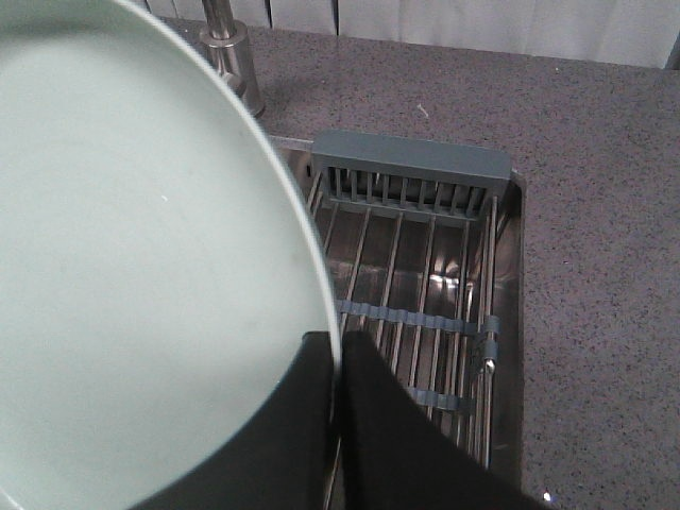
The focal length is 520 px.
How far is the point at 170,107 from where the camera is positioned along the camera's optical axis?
14.2 cm

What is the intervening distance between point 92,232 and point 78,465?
0.247 feet

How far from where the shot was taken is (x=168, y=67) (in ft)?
0.446

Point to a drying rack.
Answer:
(409, 288)

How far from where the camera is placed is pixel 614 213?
450mm

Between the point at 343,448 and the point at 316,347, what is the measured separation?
20 millimetres

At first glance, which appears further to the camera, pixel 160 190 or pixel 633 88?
pixel 633 88

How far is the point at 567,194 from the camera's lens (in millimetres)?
464

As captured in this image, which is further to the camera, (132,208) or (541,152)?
(541,152)

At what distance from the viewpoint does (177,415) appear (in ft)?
0.524

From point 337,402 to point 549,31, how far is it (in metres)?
0.573

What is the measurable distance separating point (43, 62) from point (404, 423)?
0.139 metres

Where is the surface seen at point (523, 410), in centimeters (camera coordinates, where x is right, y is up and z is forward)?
(11.5, -11.2, 35.4)

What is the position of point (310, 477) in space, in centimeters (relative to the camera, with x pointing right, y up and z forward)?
(-0.5, -2.9, 6.5)

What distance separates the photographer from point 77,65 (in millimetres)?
147

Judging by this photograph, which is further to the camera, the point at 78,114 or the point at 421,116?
the point at 421,116

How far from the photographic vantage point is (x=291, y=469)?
0.067m

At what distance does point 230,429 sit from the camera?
15.4cm
